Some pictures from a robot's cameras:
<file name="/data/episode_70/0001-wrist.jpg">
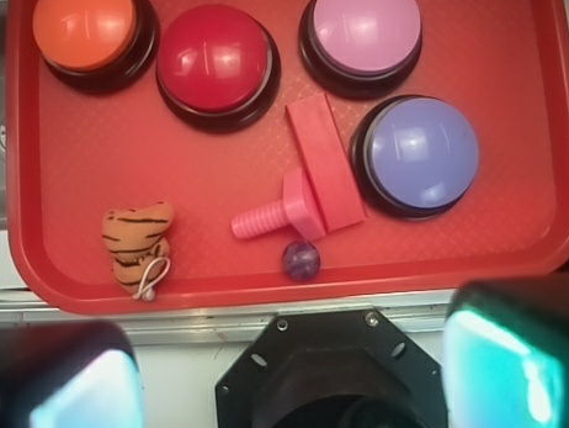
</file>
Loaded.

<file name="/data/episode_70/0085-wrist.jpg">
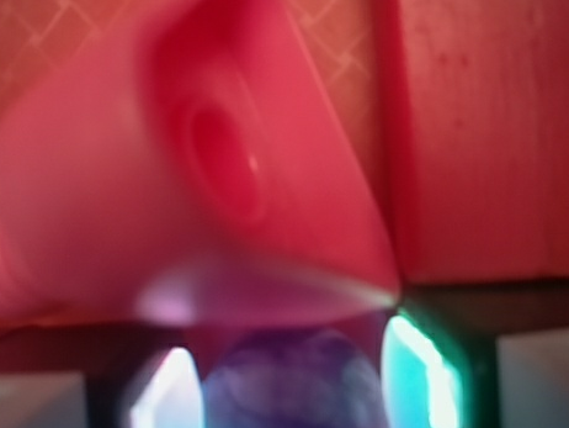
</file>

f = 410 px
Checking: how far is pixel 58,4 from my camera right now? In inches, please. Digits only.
2.3
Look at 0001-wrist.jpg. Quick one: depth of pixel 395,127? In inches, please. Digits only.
9.9
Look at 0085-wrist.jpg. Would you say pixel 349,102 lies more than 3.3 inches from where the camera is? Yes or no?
No.
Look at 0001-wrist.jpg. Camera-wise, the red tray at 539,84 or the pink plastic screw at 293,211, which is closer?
pink plastic screw
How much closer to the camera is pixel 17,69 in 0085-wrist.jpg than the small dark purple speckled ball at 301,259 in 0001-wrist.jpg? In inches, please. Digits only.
8.0
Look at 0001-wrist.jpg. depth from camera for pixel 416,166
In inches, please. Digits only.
9.9
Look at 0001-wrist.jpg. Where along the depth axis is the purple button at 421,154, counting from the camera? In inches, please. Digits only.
9.9
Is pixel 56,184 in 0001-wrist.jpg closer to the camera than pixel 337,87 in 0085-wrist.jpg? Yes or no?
No.
